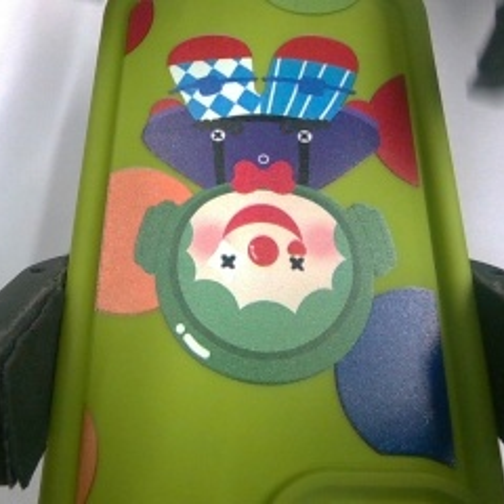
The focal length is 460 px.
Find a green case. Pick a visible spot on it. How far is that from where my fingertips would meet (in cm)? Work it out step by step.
Where the fingertips would meet: at (259, 278), depth ≈ 11.2 cm
Green case: at (269, 381), depth ≈ 6.6 cm
Ahead = object depth - fingertip depth = 6.6 - 11.2 = -4.6 cm
Right of the fingertips ≈ -0.3 cm
Down from the fingertips ≈ 1.2 cm
Straight-line distance = sqrt(ahead^2 + right^2 + down^2) = sqrt((-4.6)^2 + (-0.3)^2 + 1.2^2) = 4.8 cm
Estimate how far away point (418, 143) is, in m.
0.078
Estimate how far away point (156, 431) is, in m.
0.064
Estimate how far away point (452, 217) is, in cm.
7.3
